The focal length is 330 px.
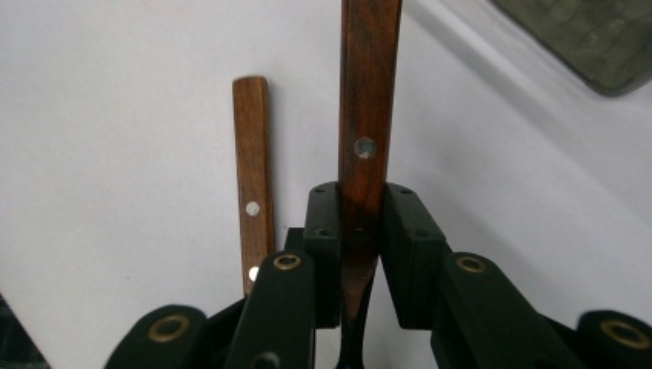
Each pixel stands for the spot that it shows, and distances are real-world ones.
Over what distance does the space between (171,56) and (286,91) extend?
6.3 centimetres

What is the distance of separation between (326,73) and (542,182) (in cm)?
10.4

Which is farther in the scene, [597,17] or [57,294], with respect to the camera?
[57,294]

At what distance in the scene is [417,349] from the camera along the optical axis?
13.3 centimetres

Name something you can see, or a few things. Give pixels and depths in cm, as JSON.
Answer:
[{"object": "knife", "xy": [254, 176], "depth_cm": 14.0}, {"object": "fork", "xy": [369, 93], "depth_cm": 8.1}]

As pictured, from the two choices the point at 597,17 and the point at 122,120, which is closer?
the point at 597,17

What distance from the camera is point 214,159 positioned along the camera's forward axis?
0.509ft

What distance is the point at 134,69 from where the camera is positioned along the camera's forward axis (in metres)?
0.167

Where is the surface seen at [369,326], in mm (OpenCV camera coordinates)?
(18, 58, 136)

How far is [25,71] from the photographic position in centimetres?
17.4

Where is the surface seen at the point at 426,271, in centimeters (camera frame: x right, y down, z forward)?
(2.2, 1.9, 7.3)

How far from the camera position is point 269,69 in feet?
0.521

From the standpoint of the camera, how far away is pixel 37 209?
16.2cm

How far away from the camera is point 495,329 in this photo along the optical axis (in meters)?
0.052

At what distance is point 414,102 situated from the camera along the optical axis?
5.85 inches

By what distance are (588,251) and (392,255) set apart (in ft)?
0.326

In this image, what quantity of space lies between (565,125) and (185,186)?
0.169 meters
